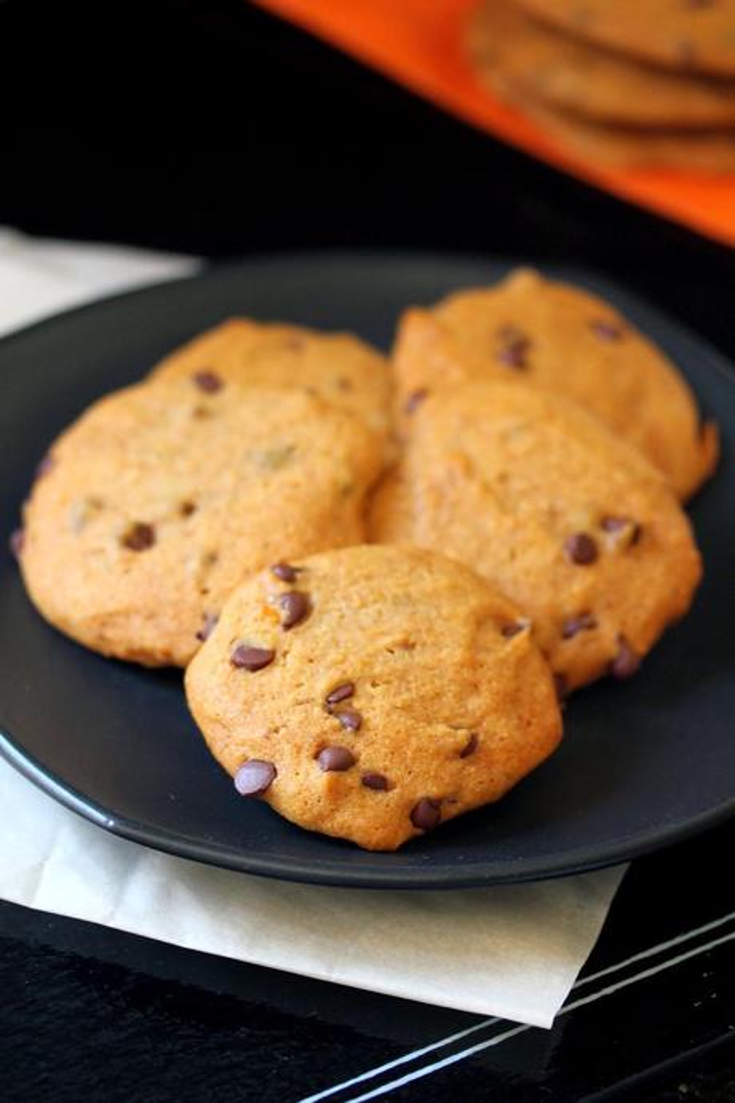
| true width of the golden brown cookie at (374, 694) | 68 millimetres |
